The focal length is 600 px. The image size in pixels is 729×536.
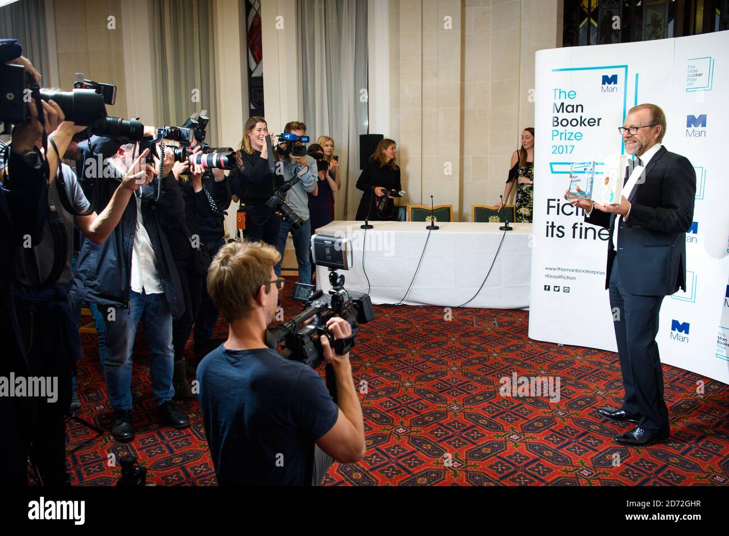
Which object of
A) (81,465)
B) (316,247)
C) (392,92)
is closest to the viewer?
(316,247)

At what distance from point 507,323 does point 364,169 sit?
2591 mm

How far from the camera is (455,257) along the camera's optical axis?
207 inches

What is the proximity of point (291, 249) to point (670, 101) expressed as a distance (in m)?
4.40

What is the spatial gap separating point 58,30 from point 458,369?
6577mm

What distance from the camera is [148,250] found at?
9.86 feet

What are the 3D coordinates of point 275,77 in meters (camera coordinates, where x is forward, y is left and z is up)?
(7.52, 1.11, 2.37)

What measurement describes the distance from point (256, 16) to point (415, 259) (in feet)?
14.2

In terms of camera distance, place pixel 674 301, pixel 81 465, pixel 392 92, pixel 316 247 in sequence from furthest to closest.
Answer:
pixel 392 92, pixel 674 301, pixel 81 465, pixel 316 247

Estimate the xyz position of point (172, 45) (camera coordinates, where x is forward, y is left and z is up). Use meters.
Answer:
(7.66, 2.43, 2.82)

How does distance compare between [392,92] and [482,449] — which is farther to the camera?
[392,92]

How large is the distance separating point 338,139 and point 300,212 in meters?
2.78

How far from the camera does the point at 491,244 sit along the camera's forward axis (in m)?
5.14

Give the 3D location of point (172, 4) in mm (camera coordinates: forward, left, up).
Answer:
(7594, 2411, 3312)

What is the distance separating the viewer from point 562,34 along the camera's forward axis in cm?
669

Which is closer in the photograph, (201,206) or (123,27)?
(201,206)

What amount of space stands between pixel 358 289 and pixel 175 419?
2552 millimetres

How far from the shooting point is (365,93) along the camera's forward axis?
754cm

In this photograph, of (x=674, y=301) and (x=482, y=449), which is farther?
(x=674, y=301)

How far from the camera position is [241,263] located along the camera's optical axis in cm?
157

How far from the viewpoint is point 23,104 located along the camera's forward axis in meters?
1.51

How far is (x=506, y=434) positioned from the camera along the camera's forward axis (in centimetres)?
302

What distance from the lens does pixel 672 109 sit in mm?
3697
